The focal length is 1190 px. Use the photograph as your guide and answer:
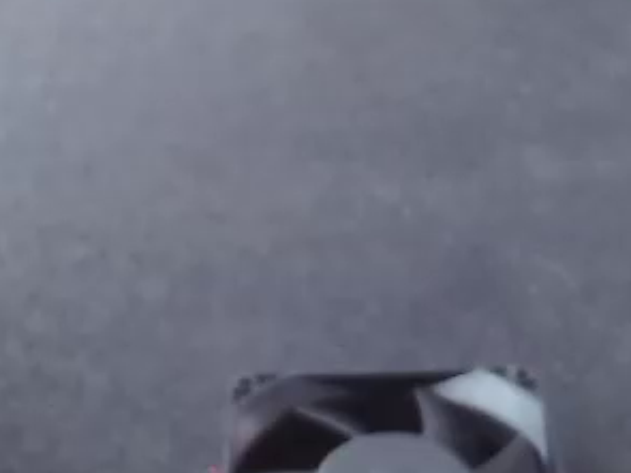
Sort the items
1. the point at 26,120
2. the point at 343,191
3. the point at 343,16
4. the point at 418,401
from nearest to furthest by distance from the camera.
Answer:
the point at 418,401, the point at 343,191, the point at 26,120, the point at 343,16

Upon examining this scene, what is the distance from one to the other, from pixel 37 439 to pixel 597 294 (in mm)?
212

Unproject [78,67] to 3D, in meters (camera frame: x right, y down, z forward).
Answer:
(-0.122, -0.087, 0.598)

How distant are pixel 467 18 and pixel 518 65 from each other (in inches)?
2.49

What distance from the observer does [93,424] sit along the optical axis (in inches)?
14.93

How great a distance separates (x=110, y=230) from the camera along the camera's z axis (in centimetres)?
47.5

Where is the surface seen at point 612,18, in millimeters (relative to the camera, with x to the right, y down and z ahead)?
(172, -124, 651)

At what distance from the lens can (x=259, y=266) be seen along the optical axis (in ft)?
1.489

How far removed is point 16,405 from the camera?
15.20 inches

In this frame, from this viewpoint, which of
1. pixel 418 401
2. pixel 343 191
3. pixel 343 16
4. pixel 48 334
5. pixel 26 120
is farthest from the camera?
pixel 343 16

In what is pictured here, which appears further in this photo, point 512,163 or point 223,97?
point 223,97

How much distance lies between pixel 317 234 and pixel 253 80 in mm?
139

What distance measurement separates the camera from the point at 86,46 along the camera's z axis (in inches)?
24.38

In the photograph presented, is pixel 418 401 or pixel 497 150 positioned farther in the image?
pixel 497 150

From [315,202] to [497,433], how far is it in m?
0.176

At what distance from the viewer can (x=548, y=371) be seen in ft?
1.312

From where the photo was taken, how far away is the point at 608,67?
0.596 m

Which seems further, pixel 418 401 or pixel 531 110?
pixel 531 110

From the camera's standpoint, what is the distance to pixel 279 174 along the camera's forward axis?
50.9 cm

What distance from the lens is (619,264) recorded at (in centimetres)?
45.2

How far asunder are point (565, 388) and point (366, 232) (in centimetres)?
11.6

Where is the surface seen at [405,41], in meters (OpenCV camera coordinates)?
(0.048, -0.103, 0.621)

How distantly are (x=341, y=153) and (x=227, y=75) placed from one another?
9.6 cm
